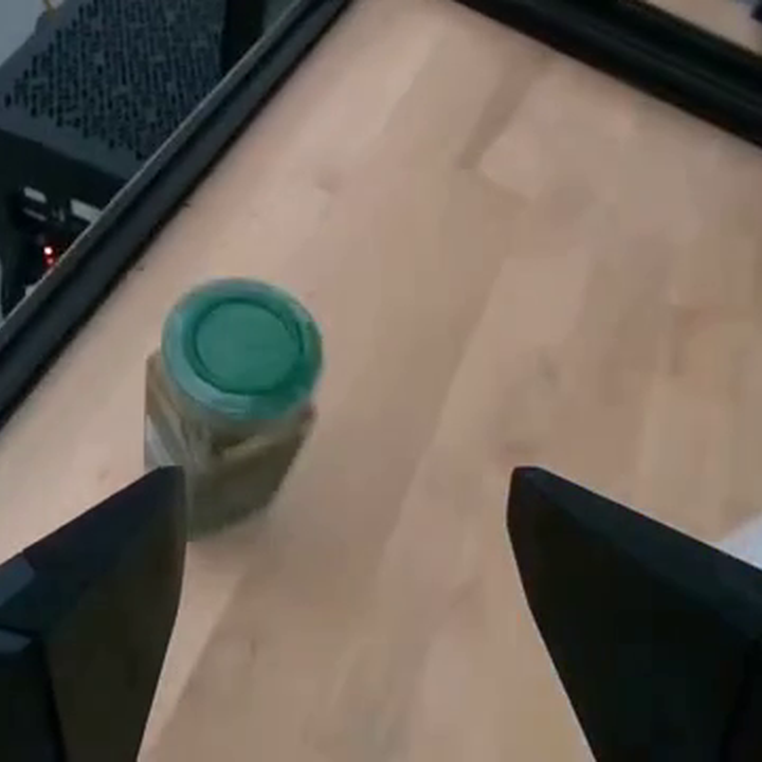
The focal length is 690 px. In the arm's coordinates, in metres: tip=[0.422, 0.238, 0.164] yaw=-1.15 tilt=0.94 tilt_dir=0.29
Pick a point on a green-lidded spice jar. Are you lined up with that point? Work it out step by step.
Green-lidded spice jar: at (233, 367)
Going straight down, the gripper lands at: (234, 685)
Offset right in the image ≈ -0.016 m
Offset up in the image ≈ 0.061 m
Image right, in the arm's axes = (cos(yaw), sin(yaw)) = (cos(-1.15), sin(-1.15)) = (0.408, -0.913)
Image up, in the arm's axes = (-sin(yaw), cos(yaw)) = (0.913, 0.408)
Move = offset right × image right + offset up × image up = -0.016 × (0.408, -0.913) + 0.061 × (0.913, 0.408) = (0.049, 0.039) m
Goal = tip + move = (0.422, 0.238) + (0.049, 0.039) = (0.471, 0.277) m
Length of the move = √(0.049² + 0.039²) = 0.063 m
Lined up (within 0.02 m)? 0.063 ≥ 0.02, so no
